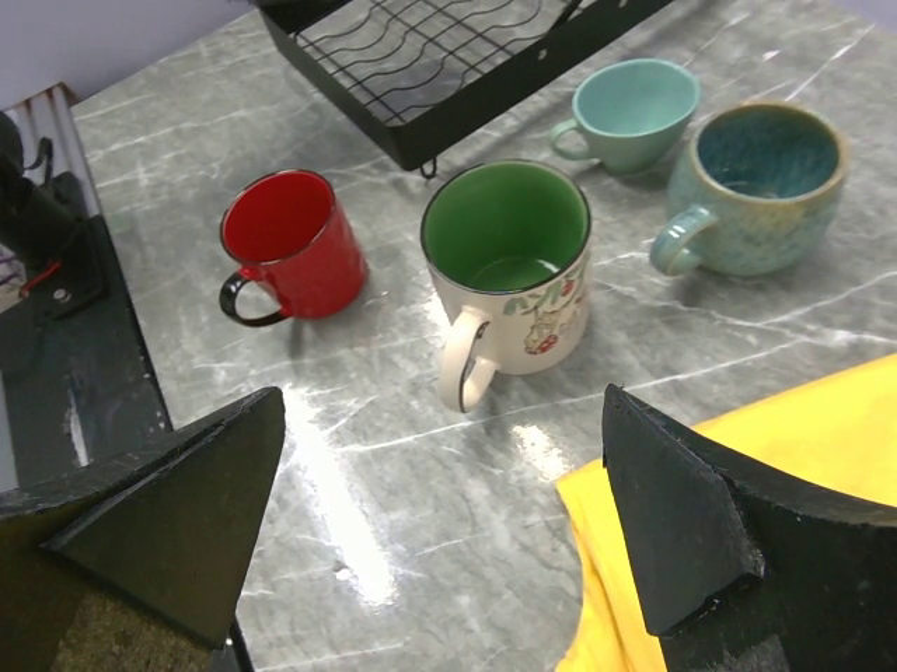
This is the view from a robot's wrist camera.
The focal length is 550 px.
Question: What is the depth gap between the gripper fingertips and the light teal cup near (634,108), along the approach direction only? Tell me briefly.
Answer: 0.362 meters forward.

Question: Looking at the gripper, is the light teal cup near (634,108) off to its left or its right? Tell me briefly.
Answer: Looks like right.

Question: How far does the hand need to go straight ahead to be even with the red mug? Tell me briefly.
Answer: Still 0.268 meters.

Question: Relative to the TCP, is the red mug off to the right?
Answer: no

